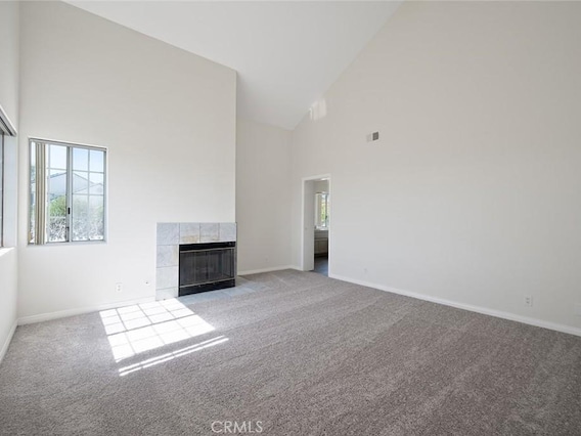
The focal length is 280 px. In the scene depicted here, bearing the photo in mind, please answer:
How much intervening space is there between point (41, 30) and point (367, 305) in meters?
5.38

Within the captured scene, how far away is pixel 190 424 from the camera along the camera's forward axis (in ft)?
5.67

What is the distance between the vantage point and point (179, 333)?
3098mm

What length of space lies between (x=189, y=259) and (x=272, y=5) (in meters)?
4.02

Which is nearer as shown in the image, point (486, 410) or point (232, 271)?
point (486, 410)

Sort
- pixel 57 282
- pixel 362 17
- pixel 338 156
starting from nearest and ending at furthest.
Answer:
pixel 57 282
pixel 362 17
pixel 338 156

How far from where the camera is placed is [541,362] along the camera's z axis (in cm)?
247

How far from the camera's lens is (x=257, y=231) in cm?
635

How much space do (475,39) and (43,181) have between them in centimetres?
589

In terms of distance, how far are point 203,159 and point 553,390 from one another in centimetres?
486

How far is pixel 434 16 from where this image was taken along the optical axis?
421 centimetres

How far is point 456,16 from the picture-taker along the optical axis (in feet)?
13.0

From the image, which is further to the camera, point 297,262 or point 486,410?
point 297,262

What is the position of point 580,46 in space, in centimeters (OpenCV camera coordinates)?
(315, -186, 301)

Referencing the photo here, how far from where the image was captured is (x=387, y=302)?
4.20 meters

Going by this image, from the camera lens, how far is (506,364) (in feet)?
7.94

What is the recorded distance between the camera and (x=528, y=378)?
2.22 meters

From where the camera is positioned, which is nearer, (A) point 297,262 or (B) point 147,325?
(B) point 147,325

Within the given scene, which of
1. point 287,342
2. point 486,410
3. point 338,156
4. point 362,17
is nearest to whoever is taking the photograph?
point 486,410

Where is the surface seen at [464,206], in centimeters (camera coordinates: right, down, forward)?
(247, -17, 395)

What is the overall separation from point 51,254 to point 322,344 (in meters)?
3.37

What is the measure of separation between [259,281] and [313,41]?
442 centimetres

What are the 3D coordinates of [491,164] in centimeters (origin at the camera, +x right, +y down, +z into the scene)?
(266, -71, 369)
